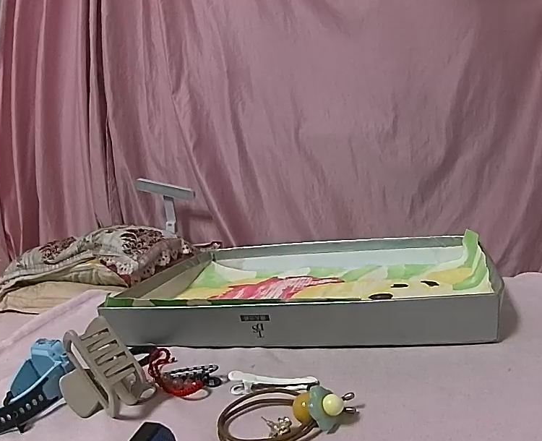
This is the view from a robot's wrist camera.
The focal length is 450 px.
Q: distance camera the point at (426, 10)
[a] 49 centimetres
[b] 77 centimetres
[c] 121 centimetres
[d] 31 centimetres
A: [c] 121 centimetres
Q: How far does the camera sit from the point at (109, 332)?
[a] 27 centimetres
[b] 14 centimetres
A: [a] 27 centimetres
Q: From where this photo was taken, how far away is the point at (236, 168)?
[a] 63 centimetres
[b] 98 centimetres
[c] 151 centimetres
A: [c] 151 centimetres
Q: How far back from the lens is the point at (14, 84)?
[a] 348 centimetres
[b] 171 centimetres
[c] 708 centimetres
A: [b] 171 centimetres
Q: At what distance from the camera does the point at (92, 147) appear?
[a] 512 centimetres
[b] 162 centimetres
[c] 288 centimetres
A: [b] 162 centimetres
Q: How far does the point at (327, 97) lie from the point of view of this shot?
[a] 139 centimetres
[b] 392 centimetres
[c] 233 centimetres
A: [a] 139 centimetres
